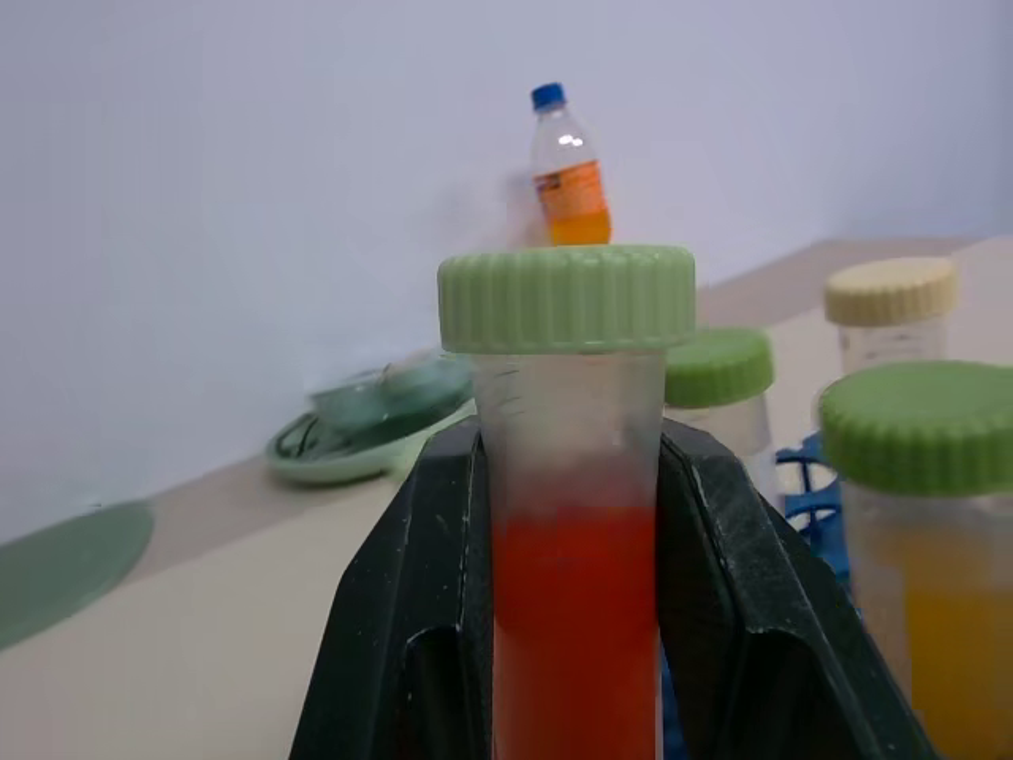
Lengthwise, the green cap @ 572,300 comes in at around 1.2 inches.
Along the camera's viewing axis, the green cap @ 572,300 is 2.8 inches out.
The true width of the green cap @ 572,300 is 0.5 inches.
